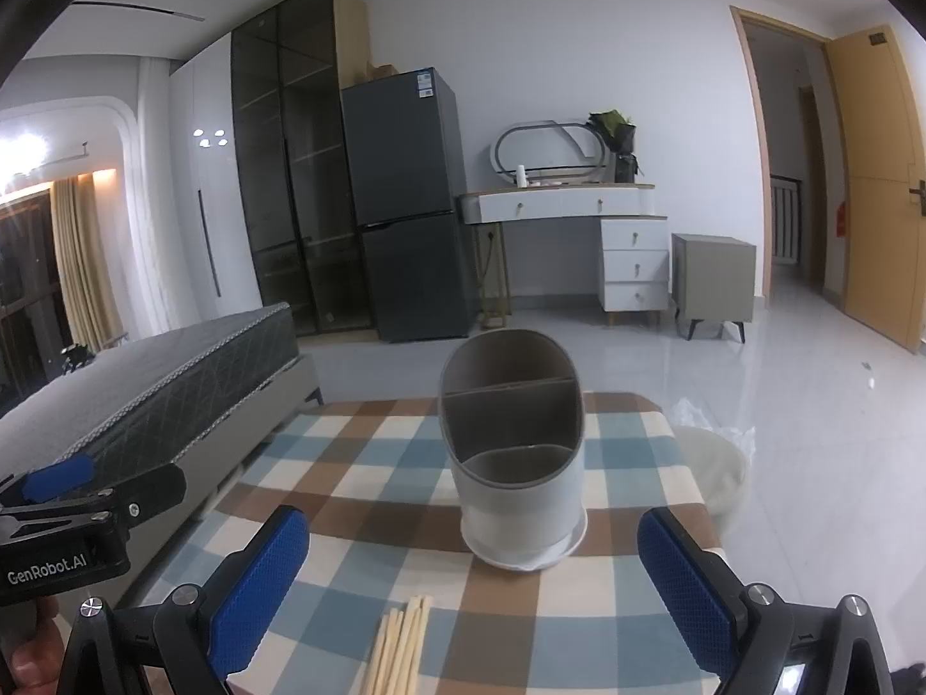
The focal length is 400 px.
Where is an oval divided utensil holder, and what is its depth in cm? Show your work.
Location: (510, 407)
Opposite edges: (505, 329), (523, 570)
Apparent span = sqrt((523 - 505)^2 + (570 - 329)^2) = 242 px
Physical span ≈ 20.5 cm
Depth = focal length * physical span / apparent span = 400 * 20.5 / 242 = 33.9 cm
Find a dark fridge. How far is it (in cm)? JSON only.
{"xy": [403, 142], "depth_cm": 157.0}
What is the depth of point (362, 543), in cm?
36.9
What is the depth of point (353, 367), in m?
1.838
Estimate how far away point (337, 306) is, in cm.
215.1
